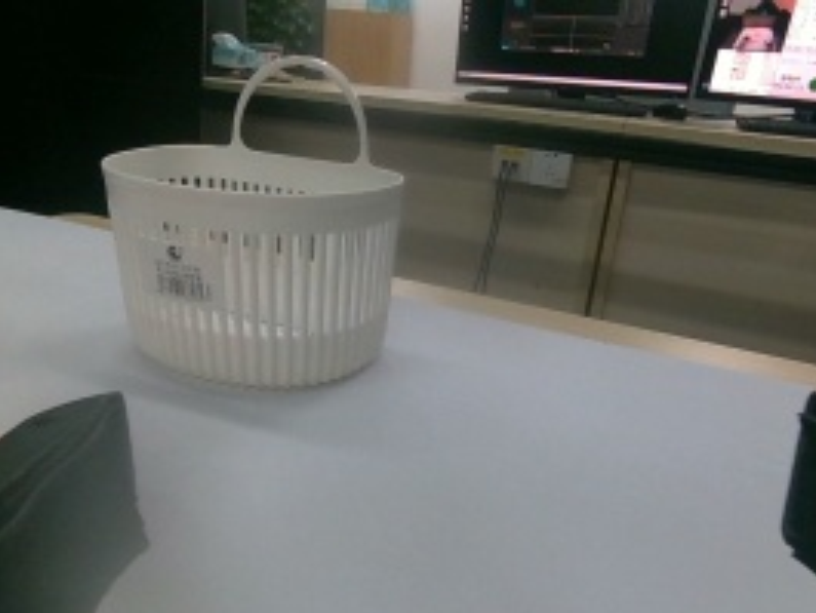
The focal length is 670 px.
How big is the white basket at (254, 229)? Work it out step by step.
Actual size ≈ 14.2 cm
Edges: (119, 250), (398, 204)
Size in pixels = √((398 - 119)² + (250 - 204)²) = 283 px
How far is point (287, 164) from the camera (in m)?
0.397
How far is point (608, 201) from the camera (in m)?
1.444
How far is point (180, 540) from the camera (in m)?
0.237
